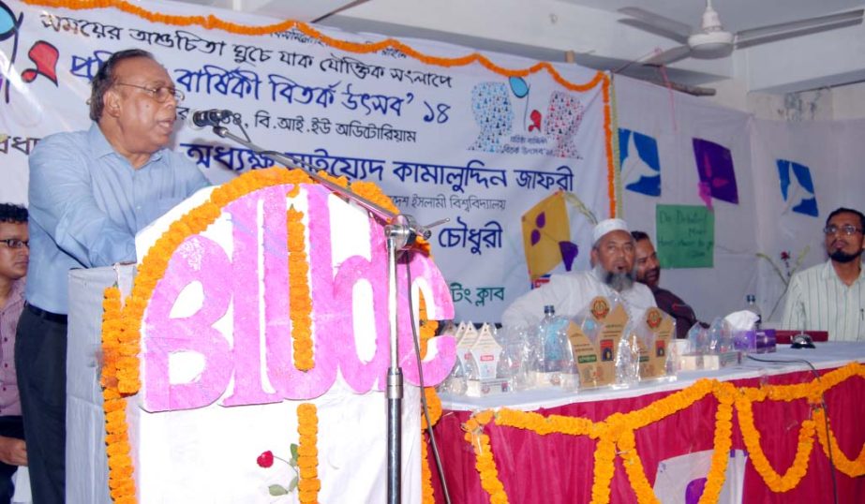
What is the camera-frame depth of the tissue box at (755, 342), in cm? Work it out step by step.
Edge pixels: (733, 341), (776, 341)
Actual size across the line of sight ≈ 19.2 cm
Size in pixels = 776 − 733 = 43 px
Focal length ≈ 860 px
Distance = focal length × actual size ÷ size in pixels = 860 × 19.2 ÷ 43 = 384.0 cm
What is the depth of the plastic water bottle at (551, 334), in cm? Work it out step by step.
Edge pixels: (552, 304), (552, 372)
Actual size across the line of sight ≈ 23.5 cm
Size in pixels = 372 − 304 = 68 px
Distance = focal length × actual size ÷ size in pixels = 860 × 23.5 ÷ 68 = 297.2 cm
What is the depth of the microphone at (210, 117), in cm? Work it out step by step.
Edge pixels: (191, 119), (233, 115)
Actual size across the line of sight ≈ 10.2 cm
Size in pixels = √((233 − 191)² + (119 − 115)²) = 42 px
Distance = focal length × actual size ÷ size in pixels = 860 × 10.2 ÷ 42 = 208.9 cm
